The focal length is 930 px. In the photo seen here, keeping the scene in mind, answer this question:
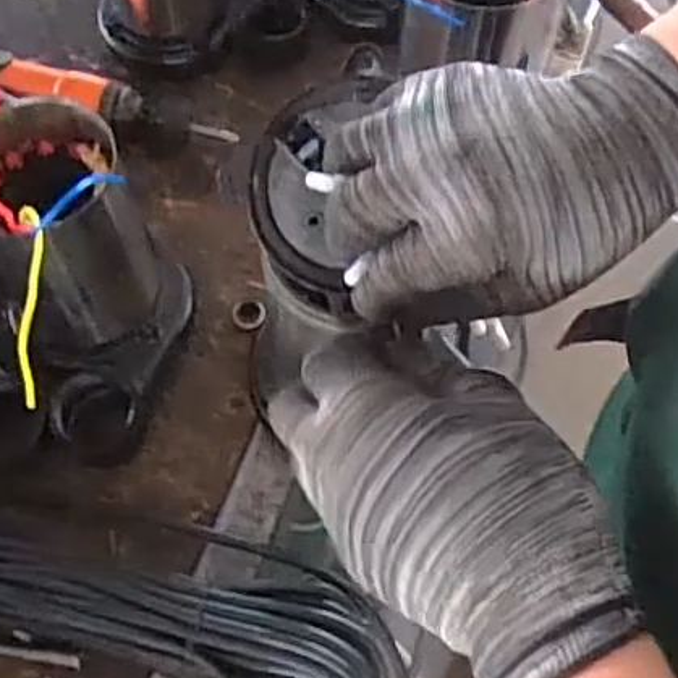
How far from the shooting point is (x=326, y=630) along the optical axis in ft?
1.68

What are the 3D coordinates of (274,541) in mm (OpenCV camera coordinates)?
(-40, 123, 582)

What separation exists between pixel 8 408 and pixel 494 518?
1.195 ft

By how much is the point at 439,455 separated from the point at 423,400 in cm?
2.3

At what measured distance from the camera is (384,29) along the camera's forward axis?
2.435 ft

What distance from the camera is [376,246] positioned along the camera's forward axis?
366mm

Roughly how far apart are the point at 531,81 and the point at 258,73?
0.39 m

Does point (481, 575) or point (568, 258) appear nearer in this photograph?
point (481, 575)

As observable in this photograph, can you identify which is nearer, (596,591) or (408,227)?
(596,591)

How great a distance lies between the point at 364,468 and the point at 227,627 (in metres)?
0.21

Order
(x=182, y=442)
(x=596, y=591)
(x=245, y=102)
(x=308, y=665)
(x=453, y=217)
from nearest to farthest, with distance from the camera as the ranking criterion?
(x=596, y=591) → (x=453, y=217) → (x=308, y=665) → (x=182, y=442) → (x=245, y=102)

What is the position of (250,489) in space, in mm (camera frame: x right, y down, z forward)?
(-56, 93, 586)

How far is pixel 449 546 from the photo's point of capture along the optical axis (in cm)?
32.5

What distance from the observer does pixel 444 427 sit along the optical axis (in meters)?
0.33

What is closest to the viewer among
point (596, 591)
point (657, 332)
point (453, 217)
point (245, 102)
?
point (596, 591)

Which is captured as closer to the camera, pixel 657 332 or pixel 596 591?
pixel 596 591

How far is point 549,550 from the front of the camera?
315mm

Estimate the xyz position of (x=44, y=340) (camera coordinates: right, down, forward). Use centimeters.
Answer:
(-18.3, 0.1, 57.4)

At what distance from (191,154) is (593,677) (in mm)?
505

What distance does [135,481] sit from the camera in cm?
58.5

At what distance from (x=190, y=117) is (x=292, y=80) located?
0.09m

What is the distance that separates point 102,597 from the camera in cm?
51.0

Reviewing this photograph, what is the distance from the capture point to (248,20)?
725mm
